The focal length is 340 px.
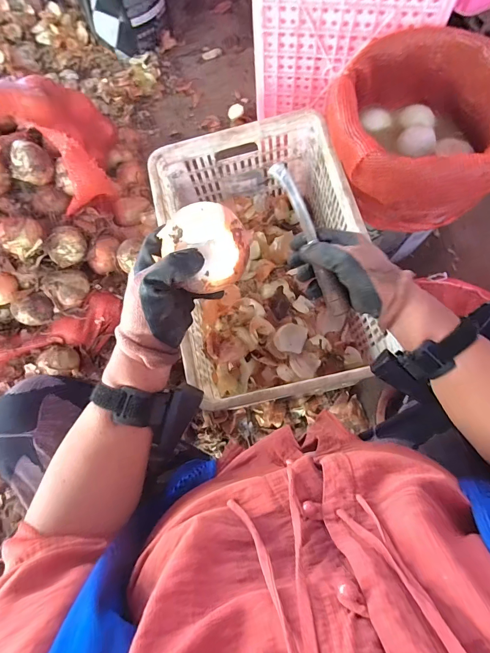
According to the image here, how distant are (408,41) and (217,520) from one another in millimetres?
783

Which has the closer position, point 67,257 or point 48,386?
point 48,386

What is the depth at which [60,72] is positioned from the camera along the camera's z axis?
107.2 cm

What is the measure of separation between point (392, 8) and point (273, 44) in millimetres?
220

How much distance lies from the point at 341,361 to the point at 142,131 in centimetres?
89.1

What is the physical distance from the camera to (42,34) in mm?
1067

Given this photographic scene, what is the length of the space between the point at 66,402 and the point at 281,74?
77.8 centimetres

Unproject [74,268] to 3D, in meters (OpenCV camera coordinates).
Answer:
(-0.370, -0.126, 0.728)

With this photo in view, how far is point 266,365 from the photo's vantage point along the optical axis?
2.338 feet

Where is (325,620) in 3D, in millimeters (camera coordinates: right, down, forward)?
(41, 148, 169)

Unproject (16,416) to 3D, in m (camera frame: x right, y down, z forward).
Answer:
(-0.245, 0.096, 0.360)

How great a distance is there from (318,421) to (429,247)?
0.674m

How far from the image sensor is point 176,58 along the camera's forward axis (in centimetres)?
108.9

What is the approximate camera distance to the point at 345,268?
35.4cm

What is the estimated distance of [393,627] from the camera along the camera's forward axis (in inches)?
6.26

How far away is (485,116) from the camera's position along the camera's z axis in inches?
24.89

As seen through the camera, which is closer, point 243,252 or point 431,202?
point 243,252

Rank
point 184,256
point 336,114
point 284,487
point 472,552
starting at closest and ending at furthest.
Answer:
point 472,552 < point 284,487 < point 184,256 < point 336,114

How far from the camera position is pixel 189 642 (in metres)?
0.169

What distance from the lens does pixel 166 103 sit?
3.407ft

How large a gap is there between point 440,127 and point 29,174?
862 mm

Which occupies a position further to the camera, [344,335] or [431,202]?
[344,335]

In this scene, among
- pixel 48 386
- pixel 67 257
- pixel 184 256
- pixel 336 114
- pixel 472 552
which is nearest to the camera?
pixel 472 552
